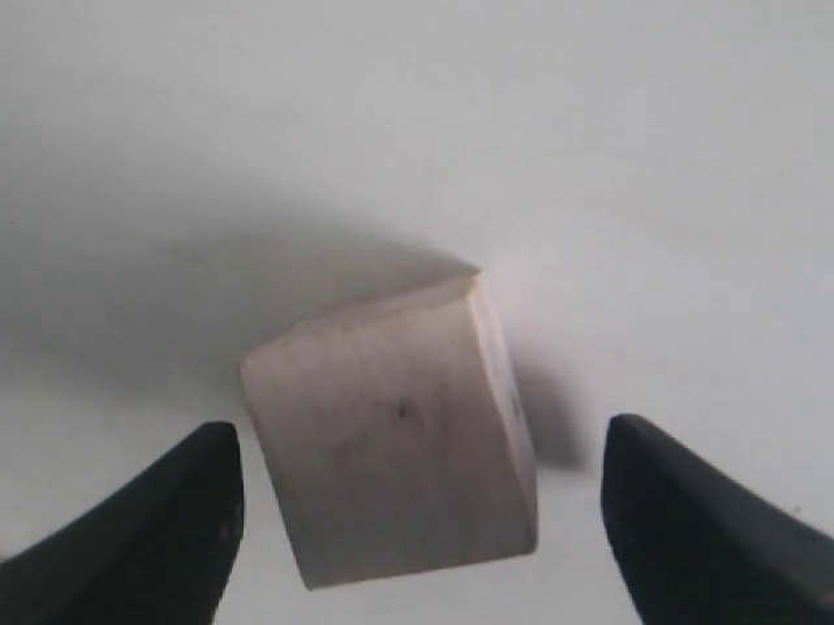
How much must you move, and which ways, to put your fingers on the large pale wood cube (m)?
left 0.007 m / up 0.022 m / back 0.014 m

